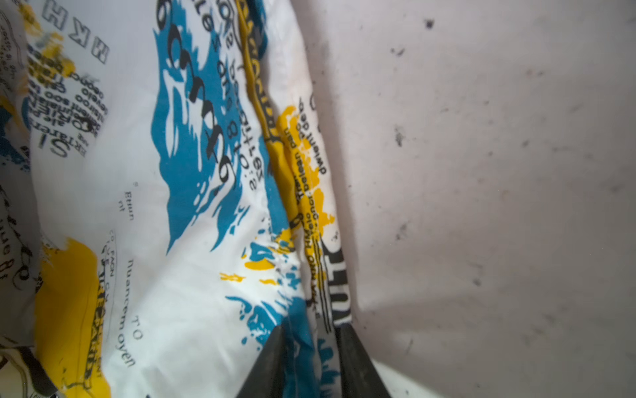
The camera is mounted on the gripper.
To line the gripper up with the hem at <323, 275>, it should move 1 cm right and 3 cm up.
Seen from the camera, the hem at <323, 275> lies at a depth of 9 cm.
